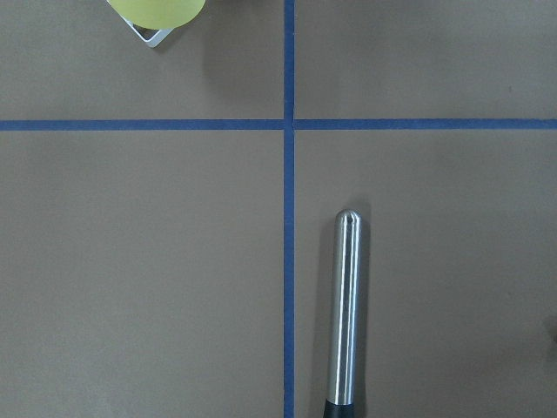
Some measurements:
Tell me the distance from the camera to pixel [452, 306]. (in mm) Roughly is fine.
In this image, the depth of pixel [452, 306] is roughly 378 millimetres.
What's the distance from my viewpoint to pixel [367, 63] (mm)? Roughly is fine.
The image puts pixel [367, 63] at a depth of 374 millimetres.
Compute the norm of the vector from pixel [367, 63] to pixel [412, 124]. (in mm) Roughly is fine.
Pixel [367, 63] and pixel [412, 124] are 70 millimetres apart.
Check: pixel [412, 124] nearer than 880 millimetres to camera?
yes
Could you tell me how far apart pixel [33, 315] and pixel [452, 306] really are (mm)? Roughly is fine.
The segment joining pixel [33, 315] and pixel [452, 306] has a length of 397 millimetres.
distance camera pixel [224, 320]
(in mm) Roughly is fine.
The image puts pixel [224, 320] at a depth of 382 millimetres.
